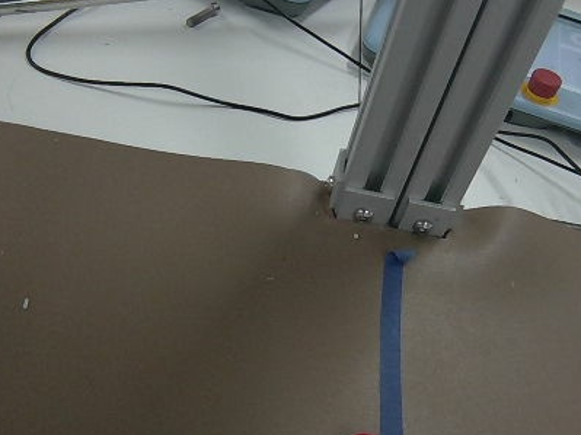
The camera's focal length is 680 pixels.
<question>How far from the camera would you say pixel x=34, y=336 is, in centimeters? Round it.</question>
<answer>29 cm or so.</answer>
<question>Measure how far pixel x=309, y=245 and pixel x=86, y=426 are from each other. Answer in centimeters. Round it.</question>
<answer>~14 cm</answer>
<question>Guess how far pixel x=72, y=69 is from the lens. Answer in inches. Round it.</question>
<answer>I'd say 23 in.</answer>
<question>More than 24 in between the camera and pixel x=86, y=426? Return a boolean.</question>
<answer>false</answer>
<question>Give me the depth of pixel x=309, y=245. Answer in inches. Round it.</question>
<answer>Estimated at 14 in.</answer>
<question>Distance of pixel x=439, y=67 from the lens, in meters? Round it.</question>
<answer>About 0.29 m from the camera.</answer>
